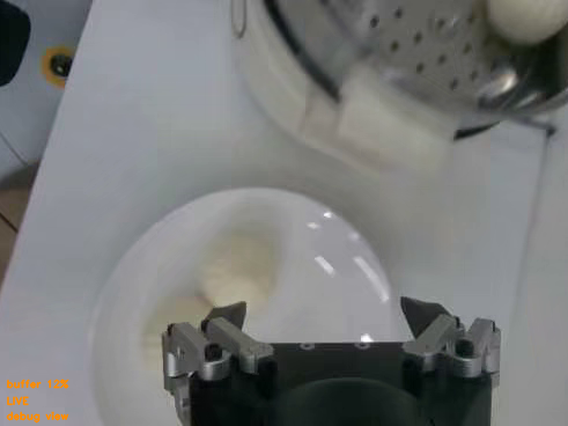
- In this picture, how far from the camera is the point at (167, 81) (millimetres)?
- about 391 millimetres
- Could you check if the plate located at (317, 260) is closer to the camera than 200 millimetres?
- no
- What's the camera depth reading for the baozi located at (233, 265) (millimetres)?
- about 395 millimetres
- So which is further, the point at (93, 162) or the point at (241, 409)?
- the point at (93, 162)
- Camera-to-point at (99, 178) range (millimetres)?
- about 373 millimetres
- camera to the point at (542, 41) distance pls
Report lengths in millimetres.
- about 325 millimetres
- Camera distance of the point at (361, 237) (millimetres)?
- about 415 millimetres
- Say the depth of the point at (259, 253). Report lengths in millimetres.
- about 404 millimetres
